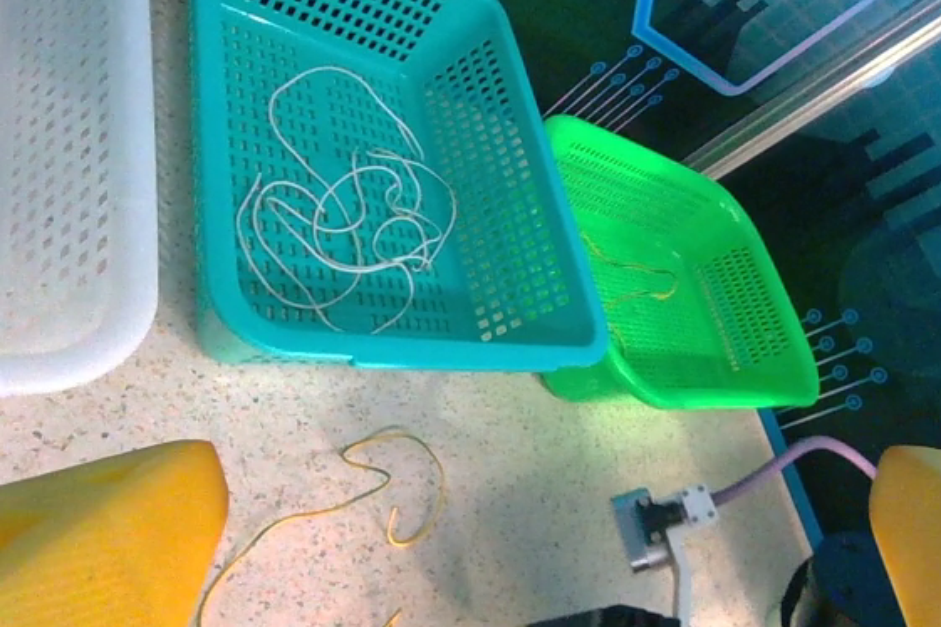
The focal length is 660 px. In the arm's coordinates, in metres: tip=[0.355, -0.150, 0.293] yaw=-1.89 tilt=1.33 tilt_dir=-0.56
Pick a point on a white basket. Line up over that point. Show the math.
White basket: at (76, 57)
Spot straight below the gripper: below the picture
Gap right in the picture ≈ -0.113 m
Gap up in the picture ≈ 0.229 m
Picture right, in the arm's axes = (cos(yaw), sin(yaw)) = (cos(-1.89), sin(-1.89)) = (-0.314, -0.949)
Picture up, in the arm's axes = (-sin(yaw), cos(yaw)) = (0.949, -0.314)
Move = gap right × picture right + gap up × picture up = -0.113 × (-0.314, -0.949) + 0.229 × (0.949, -0.314) = (0.253, 0.035) m
Target = tip + move = (0.355, -0.150) + (0.253, 0.035) = (0.608, -0.115) m
Distance to move = √(0.253² + 0.035²) = 0.255 m
Lined up before the move (within 0.02 m)? 0.255 ≥ 0.02, so no
